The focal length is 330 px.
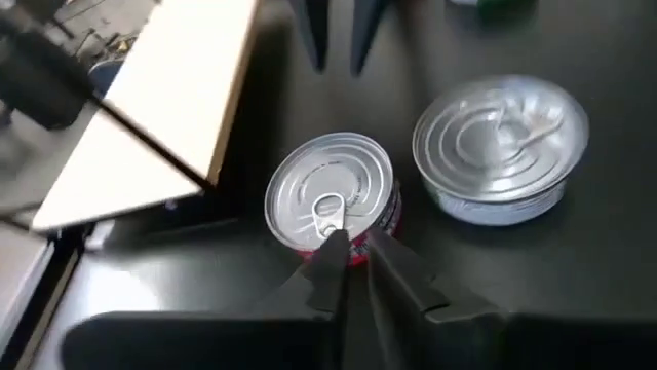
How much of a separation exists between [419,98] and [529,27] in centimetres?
9.7

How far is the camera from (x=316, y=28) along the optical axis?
0.747 ft

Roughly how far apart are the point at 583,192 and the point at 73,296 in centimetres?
39.5

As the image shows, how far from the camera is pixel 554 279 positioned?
0.160m

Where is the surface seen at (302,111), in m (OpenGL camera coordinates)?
(-0.026, 0.069, -0.302)

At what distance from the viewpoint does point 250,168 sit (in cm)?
28.9

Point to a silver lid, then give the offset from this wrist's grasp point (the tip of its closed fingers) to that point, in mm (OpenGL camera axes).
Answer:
[331,200], offset (-10, 12, -79)

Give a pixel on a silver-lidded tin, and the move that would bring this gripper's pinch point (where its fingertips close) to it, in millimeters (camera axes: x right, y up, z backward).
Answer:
(504,139), offset (82, 45, -66)

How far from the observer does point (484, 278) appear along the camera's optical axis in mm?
173

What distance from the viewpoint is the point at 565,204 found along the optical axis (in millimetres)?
175

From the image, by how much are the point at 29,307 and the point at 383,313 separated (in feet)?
1.160

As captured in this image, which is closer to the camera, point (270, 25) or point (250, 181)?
point (250, 181)

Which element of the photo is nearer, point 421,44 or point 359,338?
point 359,338

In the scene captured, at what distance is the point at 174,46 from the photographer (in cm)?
38.3

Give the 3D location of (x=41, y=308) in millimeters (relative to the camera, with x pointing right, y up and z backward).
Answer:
(-257, -107, -292)

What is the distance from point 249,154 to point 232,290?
12.2 cm

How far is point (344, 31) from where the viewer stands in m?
0.341

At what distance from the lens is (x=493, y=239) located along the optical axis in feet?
0.593

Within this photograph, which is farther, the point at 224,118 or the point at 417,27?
the point at 417,27
